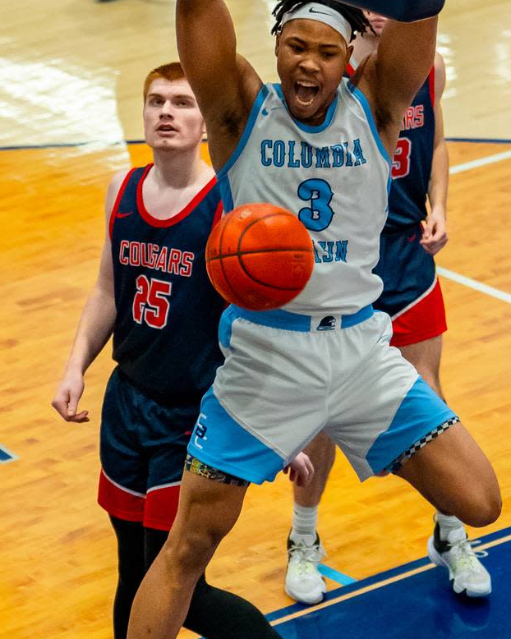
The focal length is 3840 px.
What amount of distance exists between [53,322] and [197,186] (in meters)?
5.71

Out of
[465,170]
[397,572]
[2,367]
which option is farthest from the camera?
[465,170]

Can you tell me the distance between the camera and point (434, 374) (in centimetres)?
1291

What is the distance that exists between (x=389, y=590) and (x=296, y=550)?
13.7 inches

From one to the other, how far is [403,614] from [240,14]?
11.5 m

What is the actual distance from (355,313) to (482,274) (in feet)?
23.0

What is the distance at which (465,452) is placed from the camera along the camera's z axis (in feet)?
34.5

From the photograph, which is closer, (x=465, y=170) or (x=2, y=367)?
(x=2, y=367)

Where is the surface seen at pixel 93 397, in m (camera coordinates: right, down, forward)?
(-0.66, 0.32, 15.55)

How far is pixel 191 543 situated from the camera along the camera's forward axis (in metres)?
10.3

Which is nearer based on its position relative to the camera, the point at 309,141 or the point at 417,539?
the point at 309,141

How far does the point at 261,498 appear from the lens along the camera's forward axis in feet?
46.9

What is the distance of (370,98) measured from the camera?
34.0 ft

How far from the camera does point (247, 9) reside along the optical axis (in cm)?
2417

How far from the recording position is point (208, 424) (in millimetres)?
10354

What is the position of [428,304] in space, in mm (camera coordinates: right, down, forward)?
(576, -51, 12765)

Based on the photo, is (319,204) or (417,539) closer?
(319,204)

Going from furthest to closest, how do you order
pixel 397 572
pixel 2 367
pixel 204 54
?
pixel 2 367
pixel 397 572
pixel 204 54

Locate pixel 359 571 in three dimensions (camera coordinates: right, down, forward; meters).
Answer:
(0.36, 0.87, 13.29)

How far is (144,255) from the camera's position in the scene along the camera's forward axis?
1080 cm

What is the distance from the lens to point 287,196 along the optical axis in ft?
33.5

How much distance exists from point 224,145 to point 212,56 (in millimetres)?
402

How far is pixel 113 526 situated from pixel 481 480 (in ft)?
4.09
